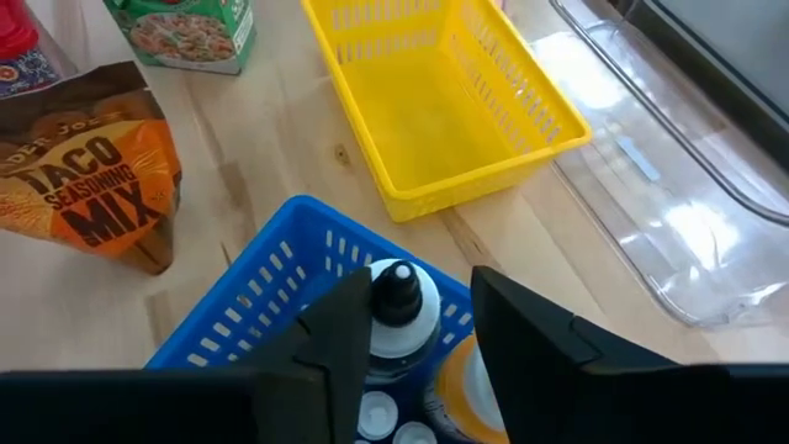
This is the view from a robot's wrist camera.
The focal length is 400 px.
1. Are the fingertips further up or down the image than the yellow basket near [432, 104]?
down
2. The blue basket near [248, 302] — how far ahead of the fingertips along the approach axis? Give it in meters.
~0.052 meters
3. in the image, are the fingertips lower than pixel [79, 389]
no
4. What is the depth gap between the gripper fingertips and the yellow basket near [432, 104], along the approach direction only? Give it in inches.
~7.5 inches
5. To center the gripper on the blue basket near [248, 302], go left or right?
left
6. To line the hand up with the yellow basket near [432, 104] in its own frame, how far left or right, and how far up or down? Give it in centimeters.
right by 1.7 centimeters / up by 3.4 centimeters
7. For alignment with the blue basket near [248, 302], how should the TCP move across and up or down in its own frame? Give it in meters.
left by 0.072 meters / down by 0.037 meters
